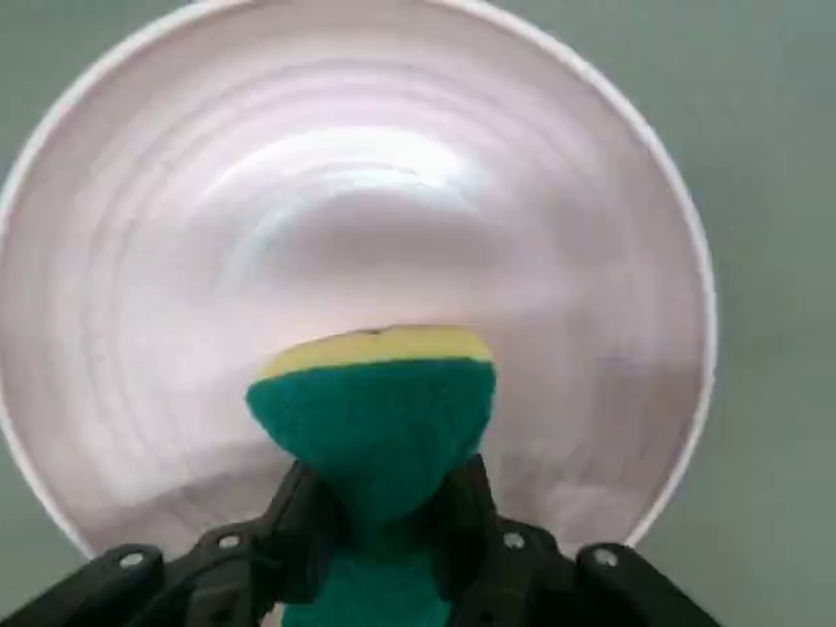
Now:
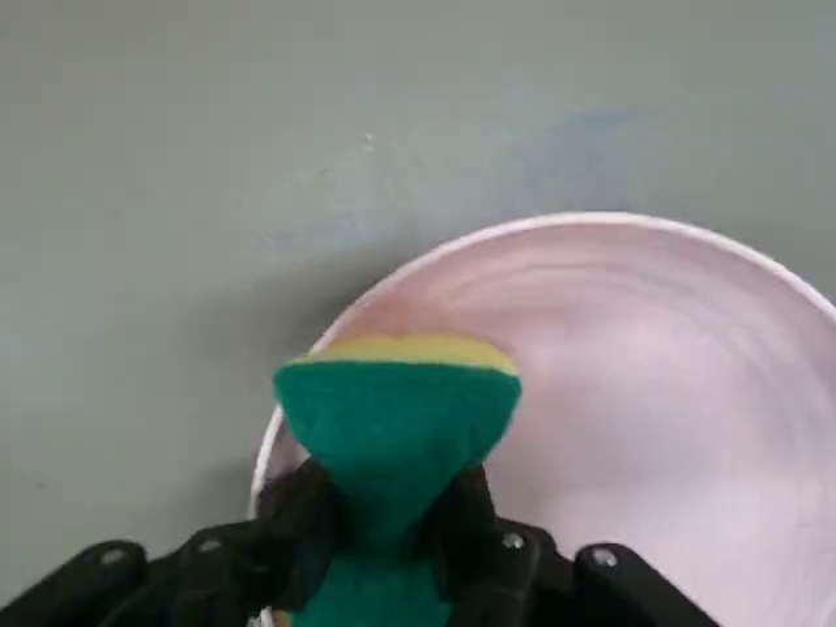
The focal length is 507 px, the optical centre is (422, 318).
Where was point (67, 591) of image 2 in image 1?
on the gripper
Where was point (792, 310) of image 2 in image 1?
[601, 123]
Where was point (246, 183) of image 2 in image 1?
out of view
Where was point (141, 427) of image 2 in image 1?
out of view
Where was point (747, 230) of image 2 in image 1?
[578, 40]
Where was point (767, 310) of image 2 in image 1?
[578, 126]
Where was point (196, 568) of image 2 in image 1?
on the gripper
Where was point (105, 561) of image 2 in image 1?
on the gripper
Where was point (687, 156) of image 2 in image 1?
out of view
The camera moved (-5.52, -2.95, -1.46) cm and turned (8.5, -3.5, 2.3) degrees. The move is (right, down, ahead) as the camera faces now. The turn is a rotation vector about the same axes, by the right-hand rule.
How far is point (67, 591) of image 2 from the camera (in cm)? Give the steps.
Match in image 1: it moves with the camera, so can't triangulate
Depth by eye ≈ 8.5 cm
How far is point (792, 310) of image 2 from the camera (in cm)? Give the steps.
Match in image 1: (601, 123)
Lens distortion: small
Corrected for the turn = (601, 123) rotated by (-8.5, 3.5, -2.3) degrees = (621, 195)
Disparity in x = 621 − 792 = -171 px
Pixels from centre = 621 − 422 = 199 px
Depth = (focal length × move right − pixels from centre × move ahead) / disparity = (507 × (-5.52) − 199 × (-1.46)) / (-171) = (-2798.64 − (-290.54)) / (-171) = -2508.1 / (-171) = 14.7 cm
